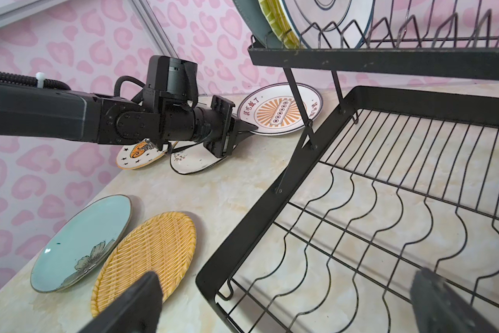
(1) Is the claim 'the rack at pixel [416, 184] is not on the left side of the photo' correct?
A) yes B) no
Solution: A
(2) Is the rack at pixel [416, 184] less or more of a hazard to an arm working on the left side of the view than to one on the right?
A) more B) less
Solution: B
